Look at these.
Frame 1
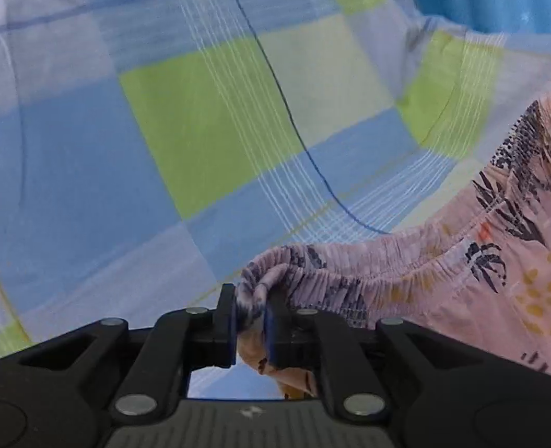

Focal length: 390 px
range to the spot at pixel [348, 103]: 47.6 cm
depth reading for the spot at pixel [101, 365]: 7.2 cm
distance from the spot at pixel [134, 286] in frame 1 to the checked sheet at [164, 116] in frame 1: 15.5 cm
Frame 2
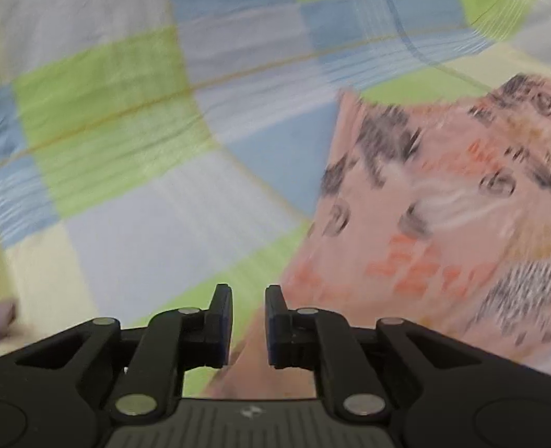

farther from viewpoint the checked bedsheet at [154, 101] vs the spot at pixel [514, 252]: The checked bedsheet at [154, 101]
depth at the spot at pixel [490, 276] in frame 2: 24.2 cm
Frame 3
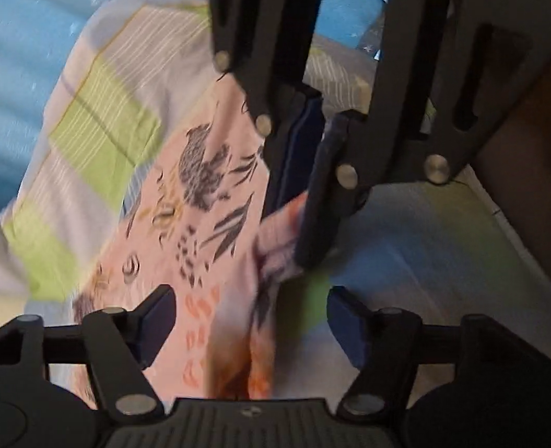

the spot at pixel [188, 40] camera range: 42.8 cm
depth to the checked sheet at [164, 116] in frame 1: 33.8 cm
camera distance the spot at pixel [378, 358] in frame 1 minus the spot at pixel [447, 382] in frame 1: 2.0 cm
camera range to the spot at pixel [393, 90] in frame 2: 45.1 cm
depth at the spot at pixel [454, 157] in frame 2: 33.6 cm
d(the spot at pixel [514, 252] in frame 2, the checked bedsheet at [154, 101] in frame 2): 35.3 cm
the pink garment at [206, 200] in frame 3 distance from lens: 25.9 cm
